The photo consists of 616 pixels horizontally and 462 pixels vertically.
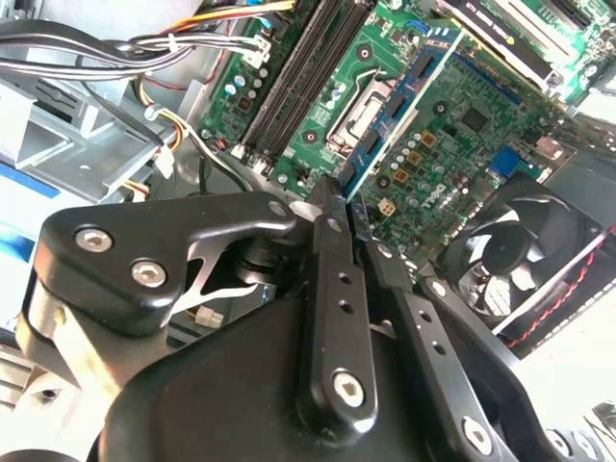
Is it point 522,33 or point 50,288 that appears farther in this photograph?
point 522,33

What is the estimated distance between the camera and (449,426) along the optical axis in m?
0.066

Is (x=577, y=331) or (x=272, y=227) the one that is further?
(x=577, y=331)

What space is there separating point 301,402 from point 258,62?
247 mm

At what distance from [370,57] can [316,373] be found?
0.270 metres

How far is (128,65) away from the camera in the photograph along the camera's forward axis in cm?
22.5

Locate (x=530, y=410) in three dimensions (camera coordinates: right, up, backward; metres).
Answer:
(0.050, -0.041, -0.085)

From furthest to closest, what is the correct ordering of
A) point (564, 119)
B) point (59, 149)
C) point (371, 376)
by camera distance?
1. point (564, 119)
2. point (59, 149)
3. point (371, 376)

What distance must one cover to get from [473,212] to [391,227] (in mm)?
74

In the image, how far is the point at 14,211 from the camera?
0.559ft

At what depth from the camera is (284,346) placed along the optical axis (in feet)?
0.256

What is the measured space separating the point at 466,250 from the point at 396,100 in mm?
173

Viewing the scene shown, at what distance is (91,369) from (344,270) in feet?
0.196

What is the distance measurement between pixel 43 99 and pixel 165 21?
11.6 cm

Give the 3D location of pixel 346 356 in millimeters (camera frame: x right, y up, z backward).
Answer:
(8, -24, -72)

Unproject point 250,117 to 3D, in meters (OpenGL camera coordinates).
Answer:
(-0.045, 0.088, -0.303)

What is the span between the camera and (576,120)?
0.238 metres

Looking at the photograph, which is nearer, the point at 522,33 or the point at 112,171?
the point at 112,171

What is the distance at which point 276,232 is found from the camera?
11.5 centimetres

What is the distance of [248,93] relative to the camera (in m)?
0.285

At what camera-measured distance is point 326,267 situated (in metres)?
0.098

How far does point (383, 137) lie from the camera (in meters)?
0.157

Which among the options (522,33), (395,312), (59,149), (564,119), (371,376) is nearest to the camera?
(371,376)
